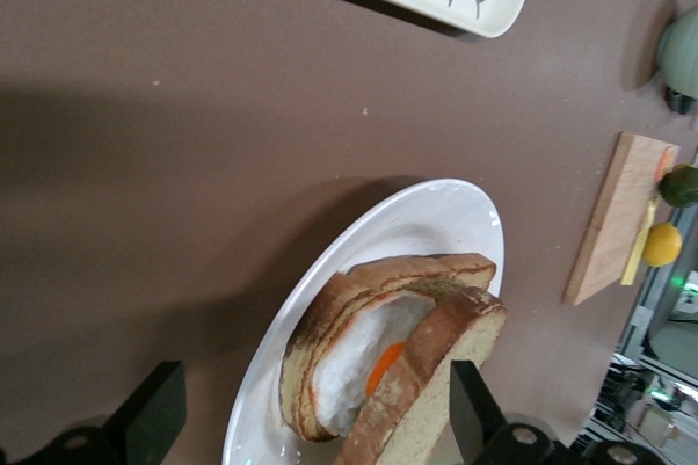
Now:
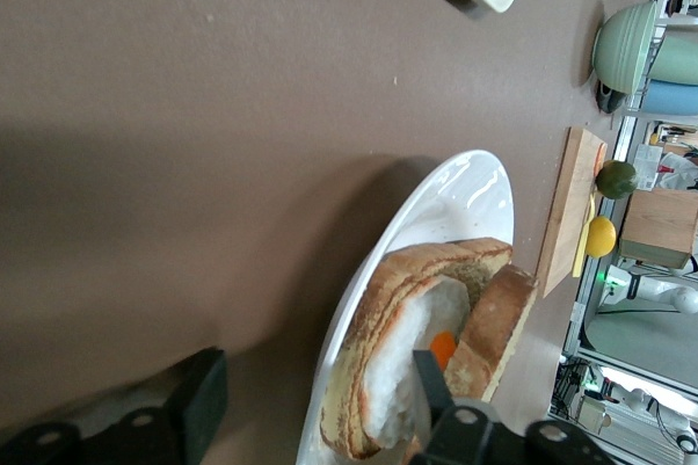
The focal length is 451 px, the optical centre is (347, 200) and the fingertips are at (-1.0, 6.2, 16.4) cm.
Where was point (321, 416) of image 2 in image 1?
[279, 401]
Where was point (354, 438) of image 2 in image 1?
[306, 424]
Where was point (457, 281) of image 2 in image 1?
[423, 296]
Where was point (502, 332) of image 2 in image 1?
[434, 354]
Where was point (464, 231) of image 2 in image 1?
[447, 246]
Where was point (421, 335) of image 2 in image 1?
[373, 344]
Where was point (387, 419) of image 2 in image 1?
[336, 412]
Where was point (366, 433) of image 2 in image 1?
[319, 421]
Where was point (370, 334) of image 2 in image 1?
[319, 339]
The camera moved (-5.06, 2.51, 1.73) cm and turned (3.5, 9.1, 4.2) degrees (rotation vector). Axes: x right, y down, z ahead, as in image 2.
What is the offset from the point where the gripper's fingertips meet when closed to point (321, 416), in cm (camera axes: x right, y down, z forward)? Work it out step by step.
Match in image 1: (279, 401)
Lens distortion: small
Without the rotation = (279, 401) rotated by (-3.5, -9.1, -4.2) degrees = (217, 451)
Shift in x = 217 - 321 = -104 px
Pixels from centre = 217 - 347 = -130 px
Depth = (focal length × move right - pixels from centre × move ahead) / shift = (451 × (-5.06) - (-130) × 1.73) / (-104) = (-2282.06 - (-224.9)) / (-104) = -2057.16 / (-104) = 19.8 cm
Right of the camera = (x - centre x) × depth / focal length = (321 - 347) × 19.8 / 451 = -1.1 cm
Down from the camera = (y - centre y) × depth / focal length = (416 - 200) × 19.8 / 451 = 9.5 cm
Offset = (right, down, depth) - fingertips = (-1.1, 9.5, 19.8) - (-1.0, 6.2, 16.4) = (-0.1, 3.3, 3.4) cm
Would the fingertips close on that exact spot? no
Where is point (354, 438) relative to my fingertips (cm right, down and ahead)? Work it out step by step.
Match in image 1: (306, 424)
Lens distortion: small
Without the rotation = (306, 424) rotated by (-3.5, -9.1, -4.2) degrees = (248, 471)
Shift in x = 248 - 354 = -106 px
Pixels from centre = 248 - 347 = -99 px
Depth = (focal length × move right - pixels from centre × move ahead) / shift = (451 × (-5.06) - (-99) × 1.73) / (-106) = (-2282.06 - (-171.27)) / (-106) = -2110.79 / (-106) = 19.9 cm
Right of the camera = (x - centre x) × depth / focal length = (354 - 347) × 19.9 / 451 = 0.3 cm
Down from the camera = (y - centre y) × depth / focal length = (438 - 200) × 19.9 / 451 = 10.5 cm
Offset = (right, down, depth) - fingertips = (0.3, 10.5, 19.9) - (-1.0, 6.2, 16.4) = (1.3, 4.3, 3.5) cm
Would the fingertips close on that exact spot? no
